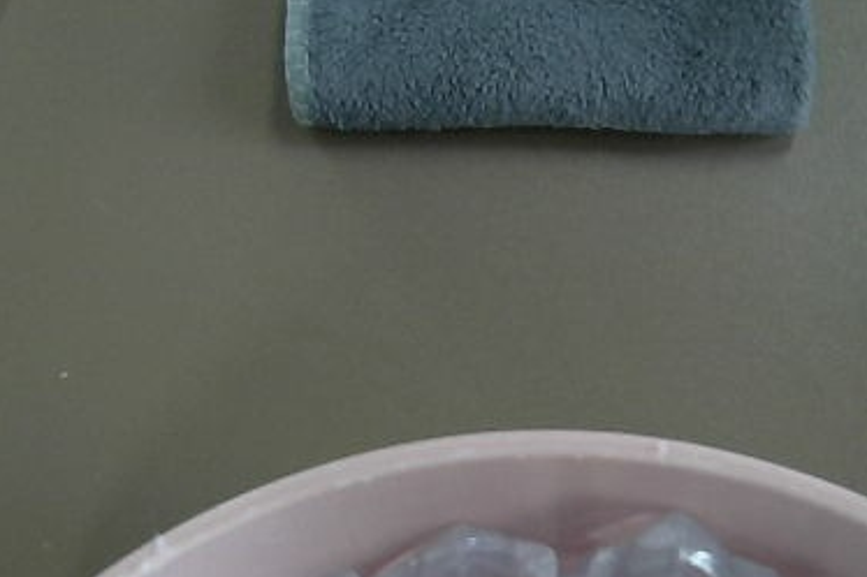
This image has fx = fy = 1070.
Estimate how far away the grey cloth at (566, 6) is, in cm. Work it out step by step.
Actual size ≈ 12.1 cm
Opposite edges: (288, 6), (807, 6)
Apparent size = 807 - 288 = 519 px
Depth = focal length · actual size / apparent size = 1070 · 12.1 / 519 = 24.9 cm
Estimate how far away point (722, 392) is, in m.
0.246
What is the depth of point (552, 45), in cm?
25.0
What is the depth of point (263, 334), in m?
0.252
